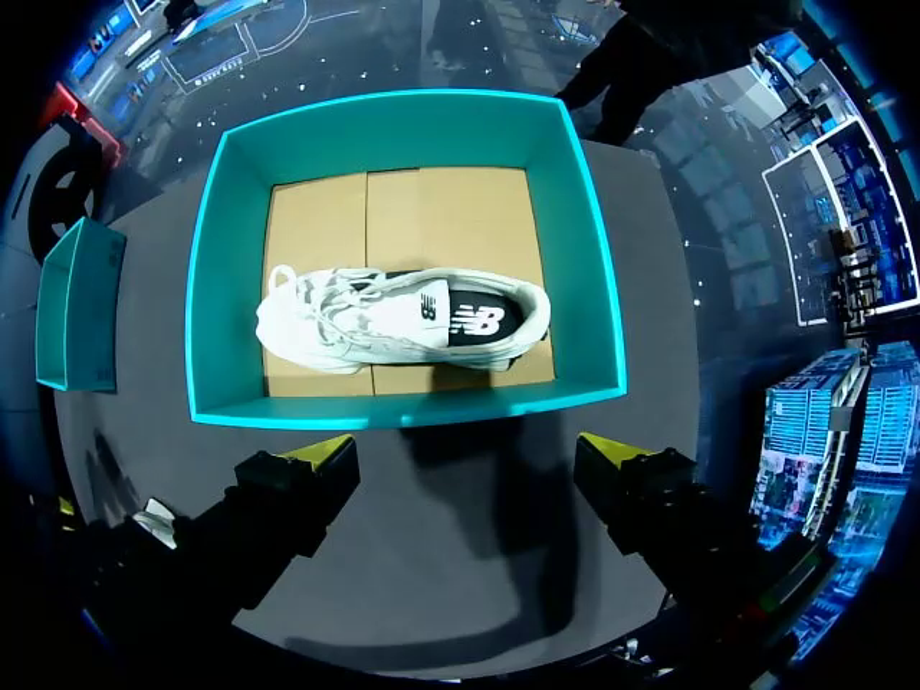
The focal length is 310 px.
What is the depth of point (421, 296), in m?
0.243
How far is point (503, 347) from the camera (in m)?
0.249
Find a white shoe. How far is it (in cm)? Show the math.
Pixel: (403, 316)
Endpoints: (403, 364), (404, 272)
Apparent size = √((404 − 403)² + (364 − 272)²) = 92 px
Physical size ≈ 7.6 cm
Depth = focal length × physical size ÷ apparent size = 310 × 7.6 ÷ 92 = 25.6 cm
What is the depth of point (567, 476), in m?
0.348
